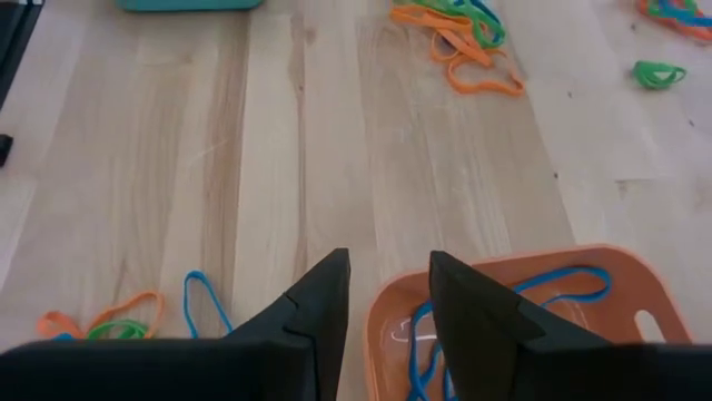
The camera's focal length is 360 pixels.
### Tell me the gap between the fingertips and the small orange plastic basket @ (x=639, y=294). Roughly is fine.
0.16m.

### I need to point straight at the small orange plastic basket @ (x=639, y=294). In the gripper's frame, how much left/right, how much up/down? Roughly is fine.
0.14m right, 0.06m down.

